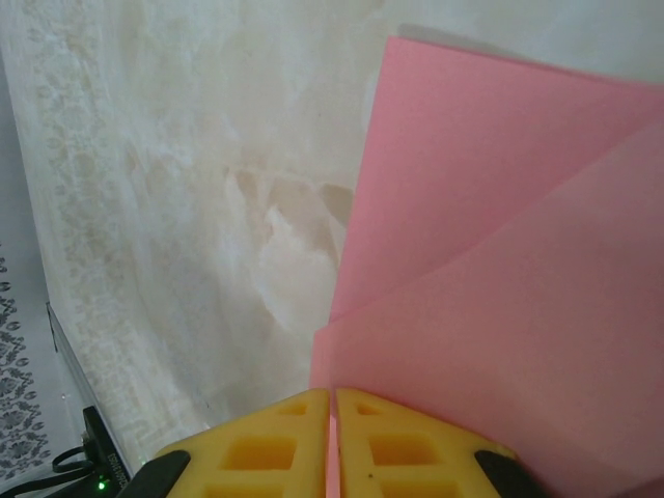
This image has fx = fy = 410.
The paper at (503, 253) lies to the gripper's right.
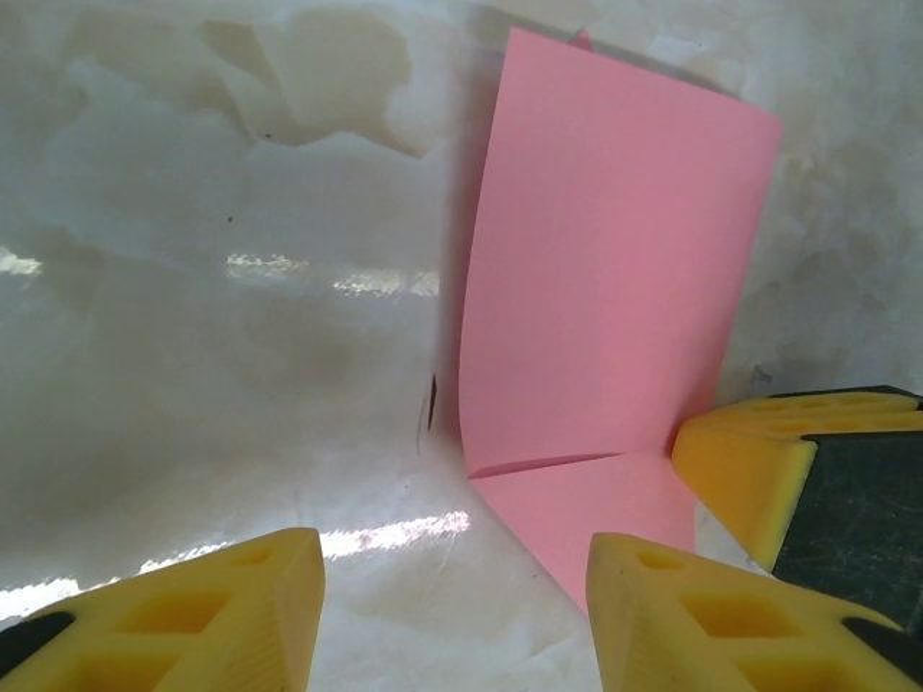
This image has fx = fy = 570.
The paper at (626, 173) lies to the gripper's right.
